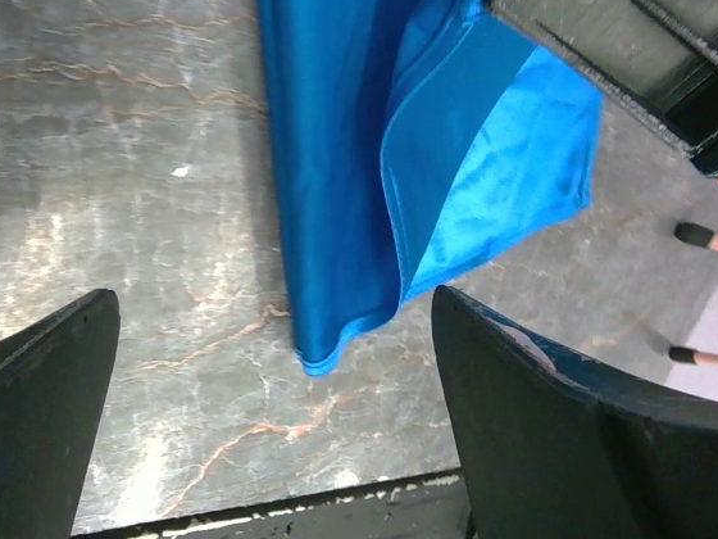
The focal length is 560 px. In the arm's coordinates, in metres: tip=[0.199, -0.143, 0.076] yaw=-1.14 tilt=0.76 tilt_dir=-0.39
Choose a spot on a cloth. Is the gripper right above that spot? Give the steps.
Cloth: pixel (435, 118)
Where the gripper would land: (165, 224)
Offset right in the picture ~ 0.114 m
Offset up in the picture ~ 0.029 m
Picture right, in the arm's axes = (cos(yaw), sin(yaw)) = (cos(-1.14), sin(-1.14)) = (0.418, -0.909)
Picture up, in the arm's axes = (-sin(yaw), cos(yaw)) = (0.909, 0.418)
Move = offset right * picture right + offset up * picture up = 0.114 * (0.418, -0.909) + 0.029 * (0.909, 0.418) = (0.074, -0.092) m
Goal = tip + move = (0.199, -0.143) + (0.074, -0.092) = (0.273, -0.235) m
Length of the move = sqrt(0.074**2 + (-0.092)**2) = 0.118 m
Lined up (within 0.02 m)? 0.118 >= 0.02, so no
